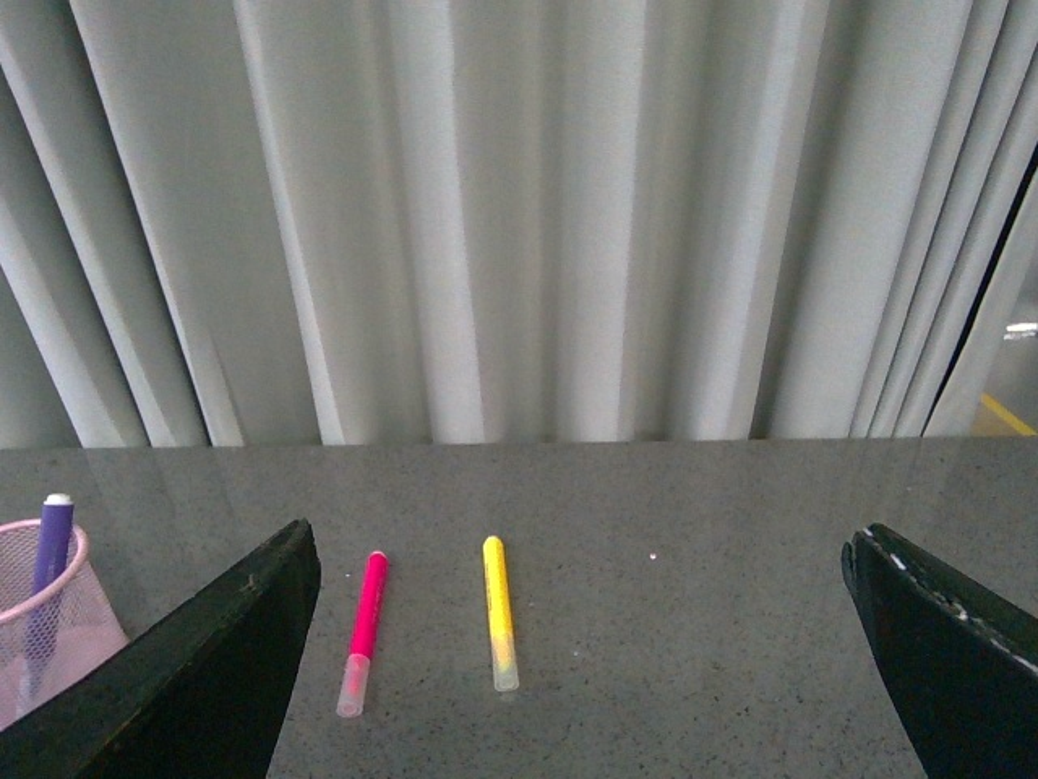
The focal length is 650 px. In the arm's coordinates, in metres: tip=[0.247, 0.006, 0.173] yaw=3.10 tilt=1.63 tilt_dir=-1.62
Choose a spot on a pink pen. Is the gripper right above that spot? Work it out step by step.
Pink pen: pixel (365, 628)
Spot straight below the gripper: below the picture
Gap right in the picture ≈ -0.121 m
Gap up in the picture ≈ 0.240 m
Picture right, in the arm's axes = (cos(yaw), sin(yaw)) = (cos(3.10), sin(3.10)) = (-0.999, 0.042)
Picture up, in the arm's axes = (-sin(yaw), cos(yaw)) = (-0.042, -0.999)
Move = gap right × picture right + gap up × picture up = -0.121 × (-0.999, 0.042) + 0.240 × (-0.042, -0.999) = (0.111, -0.245) m
Goal = tip + move = (0.247, 0.006) + (0.111, -0.245) = (0.358, -0.239) m
Distance to move = √(0.111² + (-0.245)²) = 0.269 m
Lined up (within 0.02 m)? 0.269 ≥ 0.02, so no
